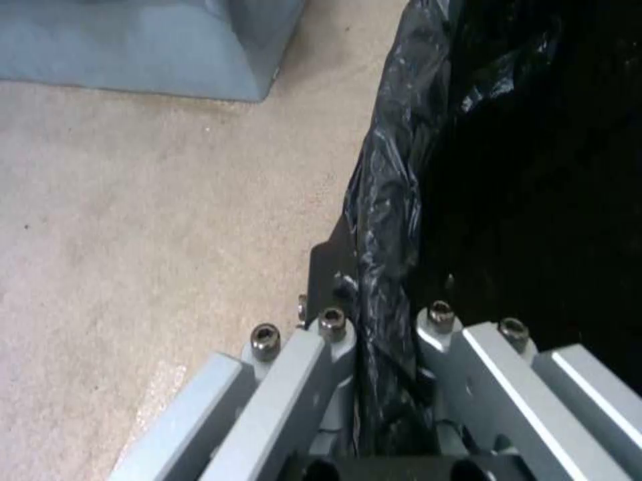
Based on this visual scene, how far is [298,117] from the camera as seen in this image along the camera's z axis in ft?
1.884

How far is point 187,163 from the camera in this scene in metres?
0.590

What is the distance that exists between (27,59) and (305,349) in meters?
1.002

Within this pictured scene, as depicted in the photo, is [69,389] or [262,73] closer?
[69,389]

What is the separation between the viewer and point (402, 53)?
131mm

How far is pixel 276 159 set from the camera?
54.8 cm

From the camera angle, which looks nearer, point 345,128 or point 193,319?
point 193,319

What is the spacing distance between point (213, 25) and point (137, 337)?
0.368m

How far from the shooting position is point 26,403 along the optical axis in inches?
18.54

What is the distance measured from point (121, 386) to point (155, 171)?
0.954 feet

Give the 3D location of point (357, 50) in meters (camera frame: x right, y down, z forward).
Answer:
(0.068, -0.268, 0.607)

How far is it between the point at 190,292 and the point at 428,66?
44.0 centimetres

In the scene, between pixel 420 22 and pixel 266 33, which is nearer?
pixel 420 22

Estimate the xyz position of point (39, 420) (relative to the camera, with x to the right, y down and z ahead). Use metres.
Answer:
(-0.392, 0.185, 0.456)

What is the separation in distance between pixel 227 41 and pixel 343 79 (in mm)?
202

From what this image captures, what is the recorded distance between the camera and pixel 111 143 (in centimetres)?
66.0

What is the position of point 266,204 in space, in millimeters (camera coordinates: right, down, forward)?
(-85, -46, 518)

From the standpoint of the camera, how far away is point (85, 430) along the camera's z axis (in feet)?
1.429

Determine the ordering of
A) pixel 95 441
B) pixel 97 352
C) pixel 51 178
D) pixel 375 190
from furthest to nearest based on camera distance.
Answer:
pixel 51 178 → pixel 97 352 → pixel 95 441 → pixel 375 190

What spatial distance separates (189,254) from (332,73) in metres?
0.343

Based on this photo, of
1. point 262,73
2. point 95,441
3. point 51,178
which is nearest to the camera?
point 95,441

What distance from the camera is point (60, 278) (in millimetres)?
551

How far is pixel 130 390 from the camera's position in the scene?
1.458 ft
